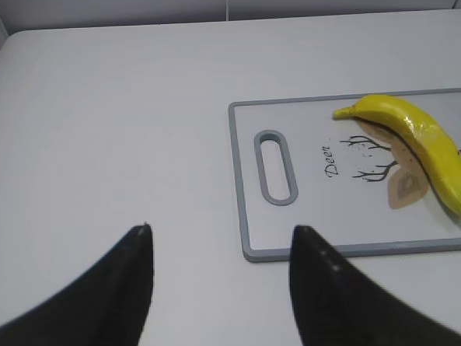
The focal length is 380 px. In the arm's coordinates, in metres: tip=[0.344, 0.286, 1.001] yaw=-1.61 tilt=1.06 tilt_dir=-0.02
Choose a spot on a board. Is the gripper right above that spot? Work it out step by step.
Board: at (356, 185)
Spot straight below the gripper: below the image
Offset right in the image ≈ 0.145 m
Offset up in the image ≈ 0.197 m
Image right, in the arm's axes = (cos(yaw), sin(yaw)) = (cos(-1.61), sin(-1.61)) = (-0.039, -0.999)
Image up, in the arm's axes = (-sin(yaw), cos(yaw)) = (0.999, -0.039)
Move = offset right × image right + offset up × image up = 0.145 × (-0.039, -0.999) + 0.197 × (0.999, -0.039) = (0.191, -0.153) m
Target = tip + move = (0.344, 0.286) + (0.191, -0.153) = (0.535, 0.133) m
Distance to move = √(0.191² + (-0.153)²) = 0.245 m
Lined up (within 0.02 m)? 0.245 ≥ 0.02, so no
